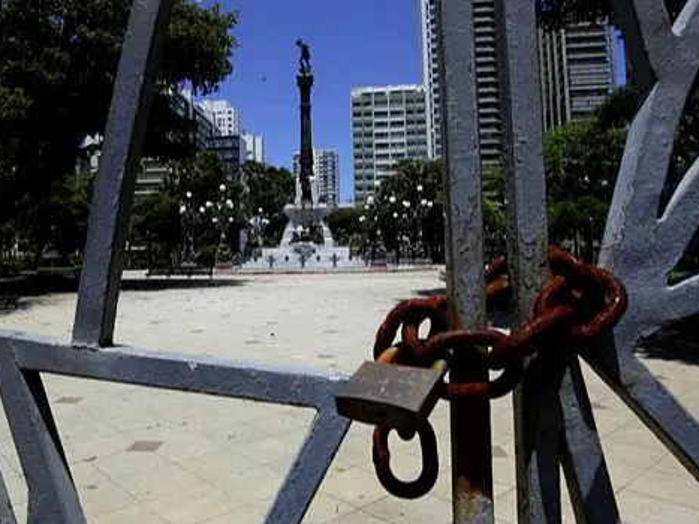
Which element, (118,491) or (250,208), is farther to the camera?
(250,208)

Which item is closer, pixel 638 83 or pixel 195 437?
pixel 638 83

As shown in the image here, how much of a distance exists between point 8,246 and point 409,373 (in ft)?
186

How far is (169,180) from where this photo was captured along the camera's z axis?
53.3 metres

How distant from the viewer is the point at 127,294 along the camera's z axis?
19372mm

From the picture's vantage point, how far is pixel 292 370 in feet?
3.25

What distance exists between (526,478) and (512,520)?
2886mm

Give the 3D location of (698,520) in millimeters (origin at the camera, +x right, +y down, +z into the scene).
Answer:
(2025, 1506, 3604)

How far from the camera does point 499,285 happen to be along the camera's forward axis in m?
1.02

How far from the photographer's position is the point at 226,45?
67.3ft

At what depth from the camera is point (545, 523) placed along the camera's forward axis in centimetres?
99

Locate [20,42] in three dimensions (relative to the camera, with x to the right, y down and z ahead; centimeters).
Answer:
(-1055, -701, 1683)

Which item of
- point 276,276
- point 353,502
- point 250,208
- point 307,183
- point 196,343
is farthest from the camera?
point 250,208

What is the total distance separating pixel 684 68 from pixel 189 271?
98.1ft

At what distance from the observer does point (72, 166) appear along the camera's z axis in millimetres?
22176

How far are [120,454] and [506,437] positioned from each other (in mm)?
3300

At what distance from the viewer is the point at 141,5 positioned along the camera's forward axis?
1.10m

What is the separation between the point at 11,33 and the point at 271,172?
186ft

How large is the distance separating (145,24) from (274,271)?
33.7 m

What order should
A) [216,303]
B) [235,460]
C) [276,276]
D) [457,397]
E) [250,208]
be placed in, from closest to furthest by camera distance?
[457,397]
[235,460]
[216,303]
[276,276]
[250,208]

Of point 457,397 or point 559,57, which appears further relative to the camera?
point 559,57

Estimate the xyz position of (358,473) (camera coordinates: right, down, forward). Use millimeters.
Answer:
(49, 1545, 4243)

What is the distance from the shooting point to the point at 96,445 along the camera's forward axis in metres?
4.83
